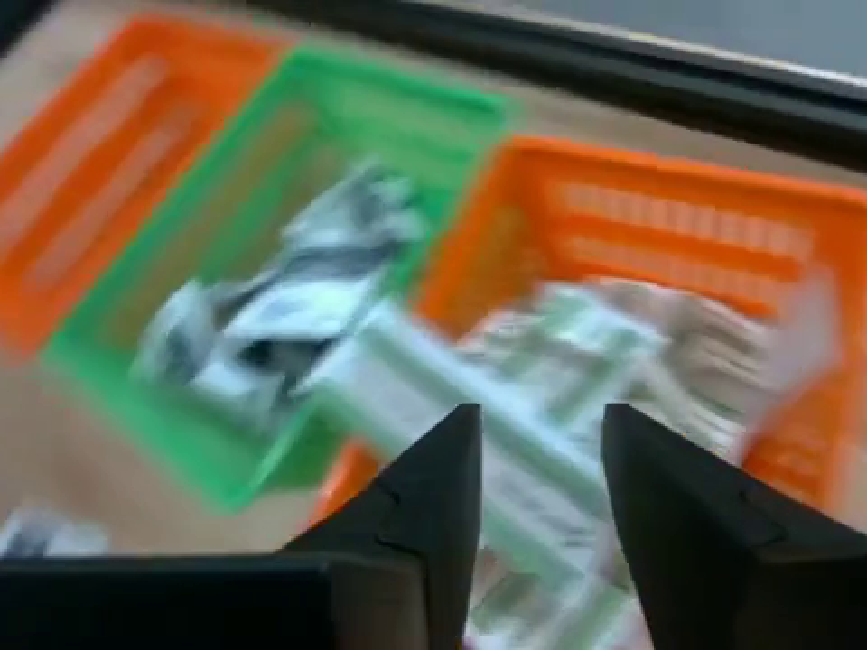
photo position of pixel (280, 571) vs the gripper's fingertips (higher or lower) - lower
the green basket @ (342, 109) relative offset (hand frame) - 2.9 in to the left, 2.1 in up, 6.5 in forward
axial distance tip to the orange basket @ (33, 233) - 7.0 in
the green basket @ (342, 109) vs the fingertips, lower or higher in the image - higher
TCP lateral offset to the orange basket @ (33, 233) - 9.1 in to the left
